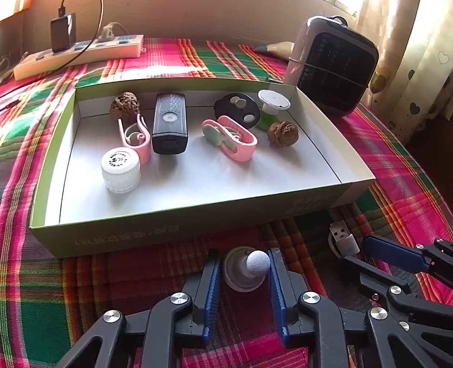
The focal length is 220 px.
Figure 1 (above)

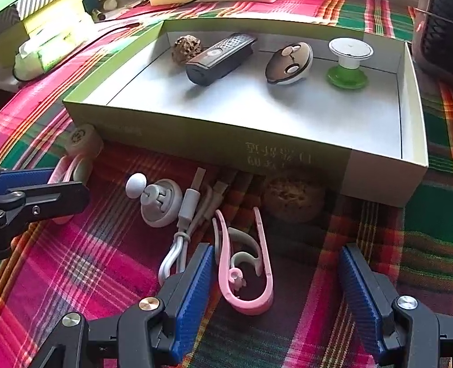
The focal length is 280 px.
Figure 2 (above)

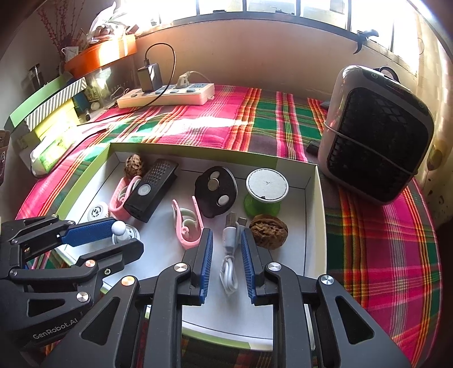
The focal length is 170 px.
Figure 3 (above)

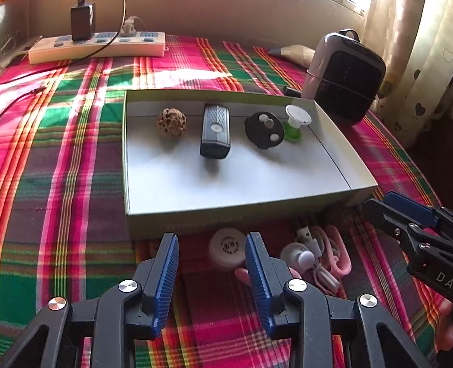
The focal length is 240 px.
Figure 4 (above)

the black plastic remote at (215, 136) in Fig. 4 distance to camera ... 21.7 cm
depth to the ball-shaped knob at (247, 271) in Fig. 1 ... 10.8 cm
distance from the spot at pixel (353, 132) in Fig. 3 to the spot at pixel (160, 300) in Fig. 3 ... 18.3 cm
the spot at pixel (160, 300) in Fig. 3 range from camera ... 5.6 cm
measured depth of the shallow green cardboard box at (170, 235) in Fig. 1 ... 12.0 cm
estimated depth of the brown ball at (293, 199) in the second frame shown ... 11.7 cm
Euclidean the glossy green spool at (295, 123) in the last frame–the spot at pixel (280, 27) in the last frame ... 44.4 cm
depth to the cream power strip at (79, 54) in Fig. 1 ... 26.2 cm
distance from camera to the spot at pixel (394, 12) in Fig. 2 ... 31.5 cm
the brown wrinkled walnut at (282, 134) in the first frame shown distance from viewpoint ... 19.5 cm
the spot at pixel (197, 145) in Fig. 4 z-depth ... 23.6 cm
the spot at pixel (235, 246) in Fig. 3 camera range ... 12.5 cm
